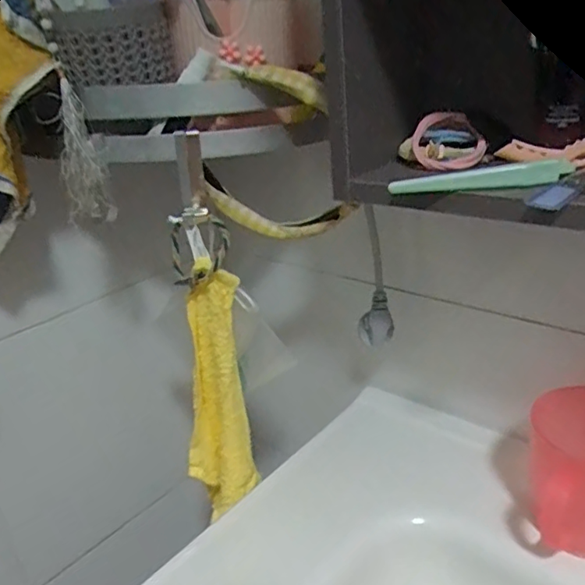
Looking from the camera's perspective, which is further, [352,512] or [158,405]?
[158,405]

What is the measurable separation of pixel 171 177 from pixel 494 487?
1.278 ft

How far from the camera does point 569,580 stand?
41.4cm

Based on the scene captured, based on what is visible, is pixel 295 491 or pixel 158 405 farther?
pixel 158 405

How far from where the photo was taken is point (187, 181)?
455mm

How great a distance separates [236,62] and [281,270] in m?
0.262

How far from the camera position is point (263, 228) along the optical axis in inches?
18.45

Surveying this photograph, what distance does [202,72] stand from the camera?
0.427 m

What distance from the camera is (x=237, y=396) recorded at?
1.619ft

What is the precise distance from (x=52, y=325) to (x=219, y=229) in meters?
0.238

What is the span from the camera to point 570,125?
0.353 metres

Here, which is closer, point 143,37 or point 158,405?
point 143,37

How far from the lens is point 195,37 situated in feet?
1.440

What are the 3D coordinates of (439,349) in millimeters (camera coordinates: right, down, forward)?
(150, 59, 569)

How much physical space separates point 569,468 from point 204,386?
0.988 ft

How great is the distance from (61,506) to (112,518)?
69mm

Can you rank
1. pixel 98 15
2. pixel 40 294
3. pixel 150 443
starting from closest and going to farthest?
1. pixel 98 15
2. pixel 40 294
3. pixel 150 443

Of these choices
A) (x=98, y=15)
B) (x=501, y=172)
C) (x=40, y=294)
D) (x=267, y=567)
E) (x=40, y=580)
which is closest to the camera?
(x=501, y=172)

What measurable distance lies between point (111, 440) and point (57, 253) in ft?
0.969

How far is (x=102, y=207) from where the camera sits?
443 mm

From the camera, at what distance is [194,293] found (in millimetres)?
465

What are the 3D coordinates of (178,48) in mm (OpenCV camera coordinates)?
(-92, -197, 450)

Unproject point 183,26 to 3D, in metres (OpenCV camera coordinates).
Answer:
(-0.087, -0.212, 0.443)
